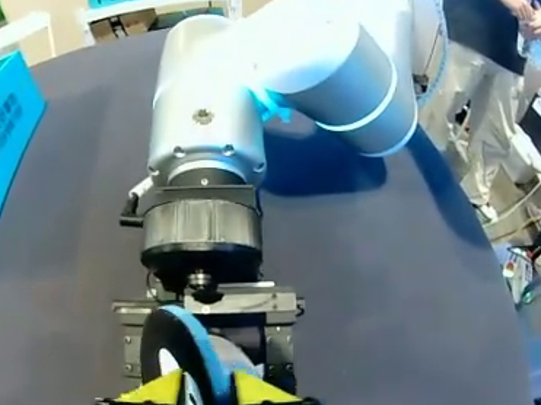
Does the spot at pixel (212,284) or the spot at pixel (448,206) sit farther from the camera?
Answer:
the spot at pixel (448,206)
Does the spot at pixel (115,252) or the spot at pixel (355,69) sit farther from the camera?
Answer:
the spot at pixel (115,252)
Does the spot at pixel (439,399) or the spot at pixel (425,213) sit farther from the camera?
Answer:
the spot at pixel (425,213)
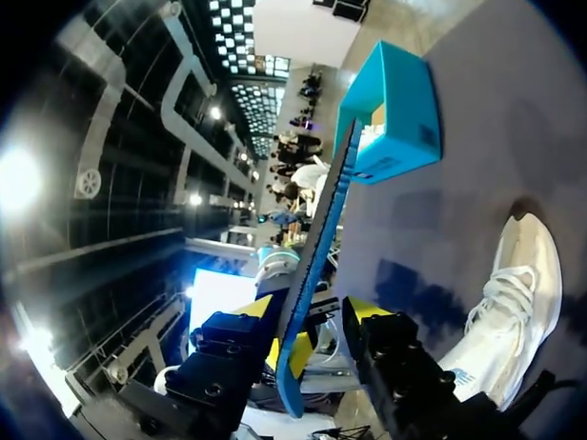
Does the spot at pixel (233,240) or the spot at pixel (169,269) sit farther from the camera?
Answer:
the spot at pixel (233,240)
